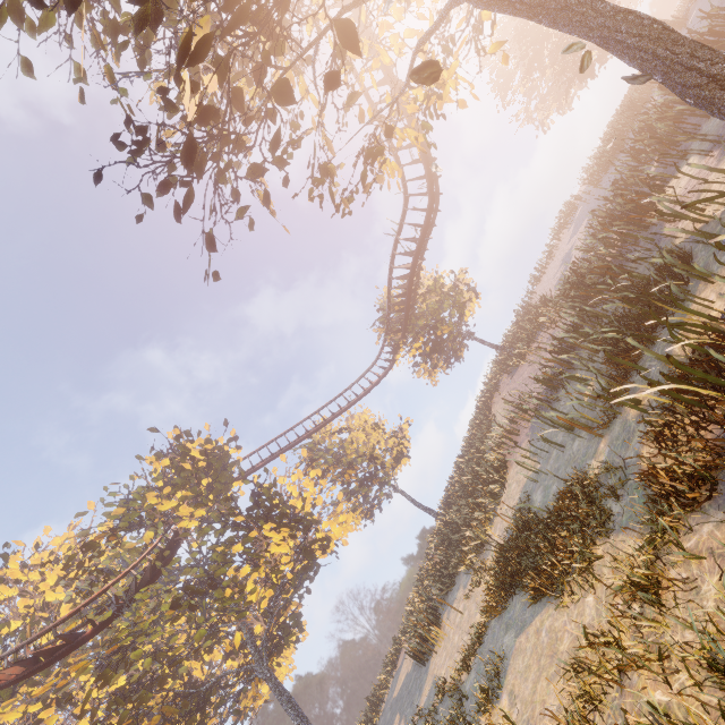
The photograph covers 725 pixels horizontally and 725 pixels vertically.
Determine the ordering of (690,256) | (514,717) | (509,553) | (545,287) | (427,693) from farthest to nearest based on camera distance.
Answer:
(545,287) → (427,693) → (509,553) → (690,256) → (514,717)

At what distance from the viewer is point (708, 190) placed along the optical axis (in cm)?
694

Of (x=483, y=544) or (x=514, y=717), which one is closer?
(x=514, y=717)

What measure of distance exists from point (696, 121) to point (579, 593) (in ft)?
45.0

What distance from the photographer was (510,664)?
765 centimetres

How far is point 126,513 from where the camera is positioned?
64.7 feet

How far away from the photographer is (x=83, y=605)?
15.2 metres

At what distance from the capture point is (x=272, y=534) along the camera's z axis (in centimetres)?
1753

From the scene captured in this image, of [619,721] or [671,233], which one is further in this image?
[671,233]

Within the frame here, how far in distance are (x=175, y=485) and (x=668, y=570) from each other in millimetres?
22952

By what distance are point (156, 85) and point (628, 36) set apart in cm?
971

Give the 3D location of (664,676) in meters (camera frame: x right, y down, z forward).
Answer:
(2.93, 3.05, 3.52)

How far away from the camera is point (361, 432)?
3469 cm

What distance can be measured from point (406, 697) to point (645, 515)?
63.8ft

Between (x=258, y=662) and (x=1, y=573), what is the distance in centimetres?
2357

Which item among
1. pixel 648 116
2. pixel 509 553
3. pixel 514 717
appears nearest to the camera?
pixel 514 717

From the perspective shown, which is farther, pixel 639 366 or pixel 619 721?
pixel 639 366

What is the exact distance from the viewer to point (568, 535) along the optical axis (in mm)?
7168

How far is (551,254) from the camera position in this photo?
33.9m

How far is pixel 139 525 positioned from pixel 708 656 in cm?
2399

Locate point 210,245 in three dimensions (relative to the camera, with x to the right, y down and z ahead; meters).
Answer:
(-3.10, -2.39, 7.38)

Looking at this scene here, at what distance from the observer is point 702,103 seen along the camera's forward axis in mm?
4965

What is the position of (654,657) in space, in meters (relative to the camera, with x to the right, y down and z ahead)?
(3.12, 3.15, 3.87)
